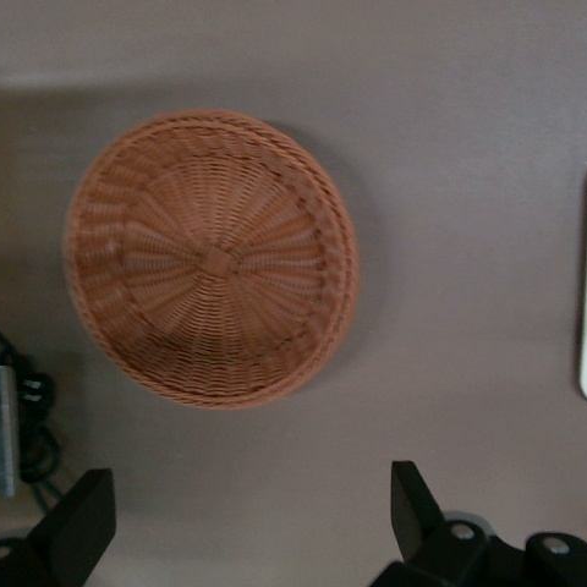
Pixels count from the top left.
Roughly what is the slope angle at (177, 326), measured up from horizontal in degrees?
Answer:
0 degrees
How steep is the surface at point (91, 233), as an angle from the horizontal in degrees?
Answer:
59 degrees
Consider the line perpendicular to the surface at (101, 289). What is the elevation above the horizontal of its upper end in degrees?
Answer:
30 degrees
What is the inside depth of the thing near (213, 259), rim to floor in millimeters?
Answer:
48 mm
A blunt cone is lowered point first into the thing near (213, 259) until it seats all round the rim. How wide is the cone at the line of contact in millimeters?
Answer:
273 mm
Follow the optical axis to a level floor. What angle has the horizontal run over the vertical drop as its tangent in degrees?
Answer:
15 degrees
